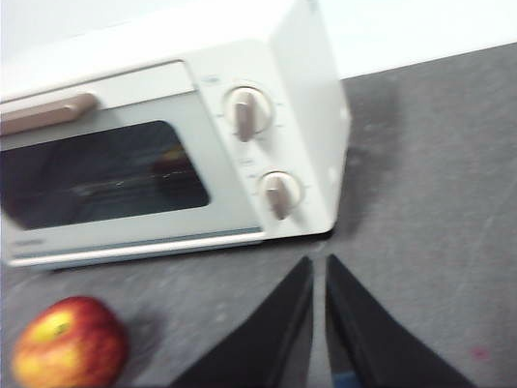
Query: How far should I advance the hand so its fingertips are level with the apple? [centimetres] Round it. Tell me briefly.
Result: 13 cm or so.
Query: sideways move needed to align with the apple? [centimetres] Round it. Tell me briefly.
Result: Just about 17 cm left.
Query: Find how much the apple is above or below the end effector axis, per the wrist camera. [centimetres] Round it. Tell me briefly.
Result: Jog 16 cm down.
